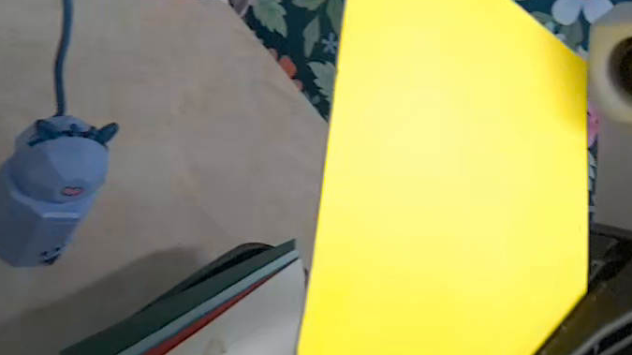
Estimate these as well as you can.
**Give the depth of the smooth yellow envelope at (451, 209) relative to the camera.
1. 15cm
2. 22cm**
1

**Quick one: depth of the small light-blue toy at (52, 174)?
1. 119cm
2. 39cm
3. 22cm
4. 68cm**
2

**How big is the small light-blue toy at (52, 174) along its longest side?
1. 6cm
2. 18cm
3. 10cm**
3

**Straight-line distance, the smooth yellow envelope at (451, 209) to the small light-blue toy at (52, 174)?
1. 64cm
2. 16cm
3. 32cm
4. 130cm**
3

